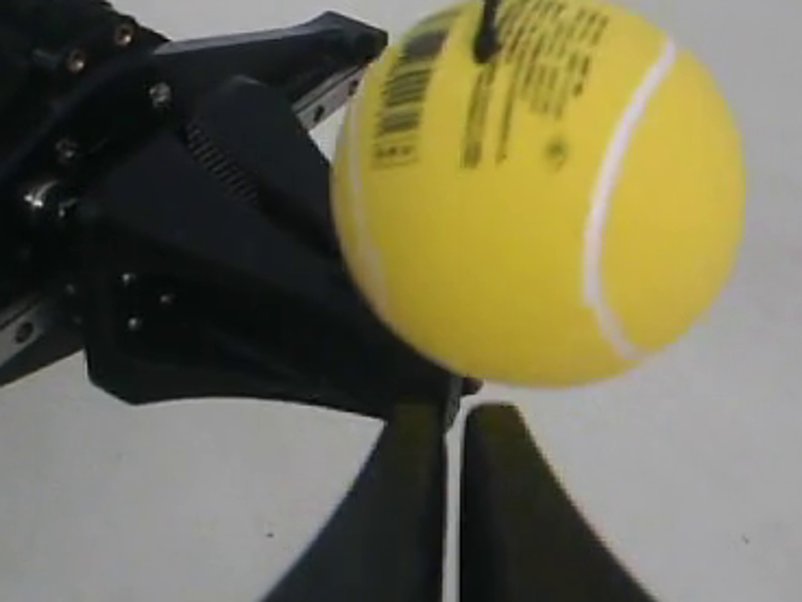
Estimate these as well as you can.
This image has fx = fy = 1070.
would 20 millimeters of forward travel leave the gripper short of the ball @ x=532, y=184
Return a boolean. False
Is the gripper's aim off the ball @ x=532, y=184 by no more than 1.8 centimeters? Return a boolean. False
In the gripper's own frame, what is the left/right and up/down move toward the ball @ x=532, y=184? Right 8 millimeters, up 32 millimeters
